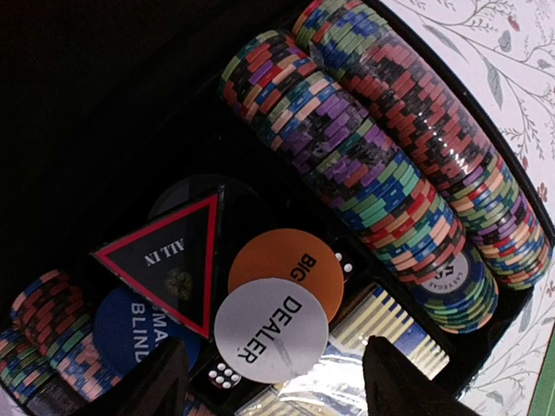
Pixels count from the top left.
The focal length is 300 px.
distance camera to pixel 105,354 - 9.5 cm
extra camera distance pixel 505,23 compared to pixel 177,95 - 6.1 cm
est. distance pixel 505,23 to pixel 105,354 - 34.5 cm
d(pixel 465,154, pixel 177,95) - 11.9 cm
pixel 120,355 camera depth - 9.8 cm
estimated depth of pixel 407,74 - 10.4 cm
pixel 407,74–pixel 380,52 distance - 1.4 cm
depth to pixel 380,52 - 10.4 cm
